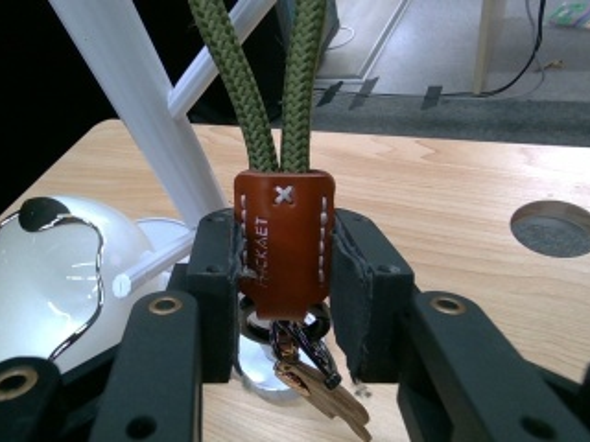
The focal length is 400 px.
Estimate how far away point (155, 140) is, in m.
0.134
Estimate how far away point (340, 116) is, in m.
1.434
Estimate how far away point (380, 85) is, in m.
1.481
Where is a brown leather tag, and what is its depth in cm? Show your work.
Location: (284, 201)
Opposite edges: (284, 174), (284, 319)
Span in pixels = 319 - 174 = 145 px
True span ~ 3.2 cm
Depth = focal length * true span / span in pixels = 400 * 3.2 / 145 = 8.8 cm
